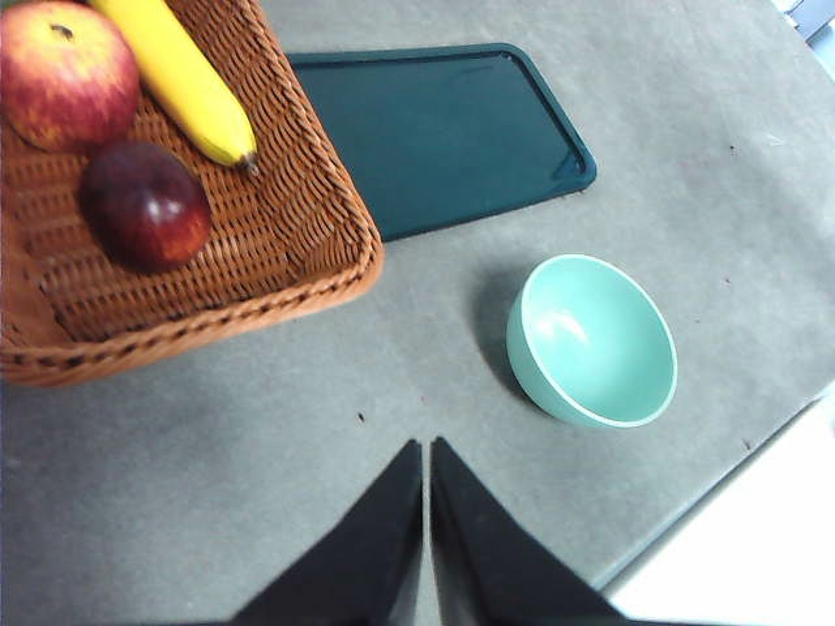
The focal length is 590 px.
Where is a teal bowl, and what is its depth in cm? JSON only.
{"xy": [590, 342], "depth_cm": 44.7}
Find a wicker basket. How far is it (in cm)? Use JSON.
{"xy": [294, 248], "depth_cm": 36.5}
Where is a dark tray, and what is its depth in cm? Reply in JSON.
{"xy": [450, 136], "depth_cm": 48.5}
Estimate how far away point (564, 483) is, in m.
0.392
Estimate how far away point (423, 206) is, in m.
0.438
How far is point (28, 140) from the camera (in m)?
0.318
